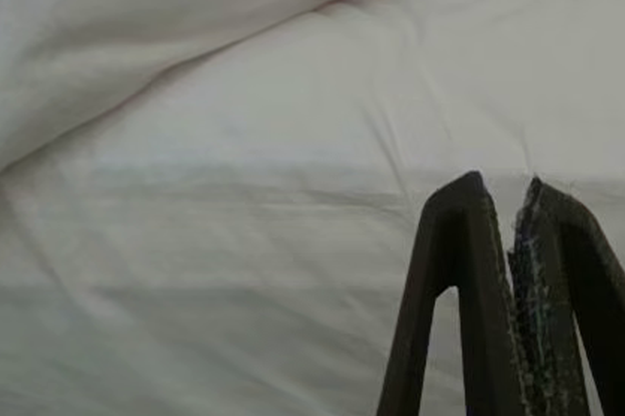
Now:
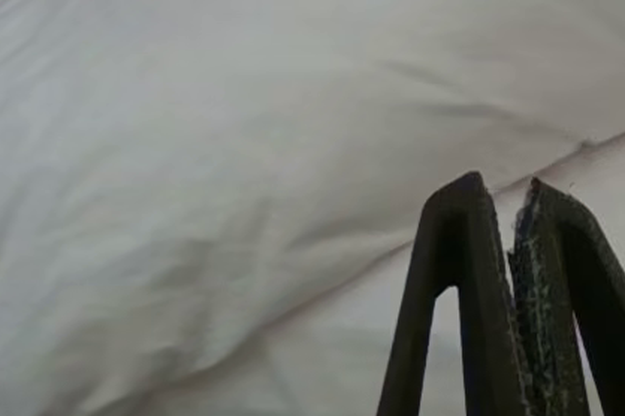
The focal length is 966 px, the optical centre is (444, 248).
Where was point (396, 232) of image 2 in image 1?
[177, 43]
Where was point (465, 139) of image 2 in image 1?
out of view
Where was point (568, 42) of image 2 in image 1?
out of view
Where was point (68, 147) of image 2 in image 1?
out of view
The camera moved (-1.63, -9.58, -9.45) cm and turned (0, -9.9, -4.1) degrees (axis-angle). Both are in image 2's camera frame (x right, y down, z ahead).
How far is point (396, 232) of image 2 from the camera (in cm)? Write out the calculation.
In image 1: (177, 43)
Lens distortion: small
Corrected for the turn = (177, 43) rotated by (0, 9.9, 4.1) degrees = (365, 37)
Disparity in y = 37 - 232 = -195 px
Pixels from centre = 37 - 248 = -211 px
Depth = (focal length * move down - pixels from centre * move ahead) / disparity = (966 * (-9.58) - (-211) * (-9.45)) / (-195) = (-9254.28 - 1993.95) / (-195) = -11248.23 / (-195) = 57.7 cm
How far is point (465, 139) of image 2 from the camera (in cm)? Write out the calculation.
In image 1: out of view, so can't triangulate
Depth by eye: about 57.2 cm
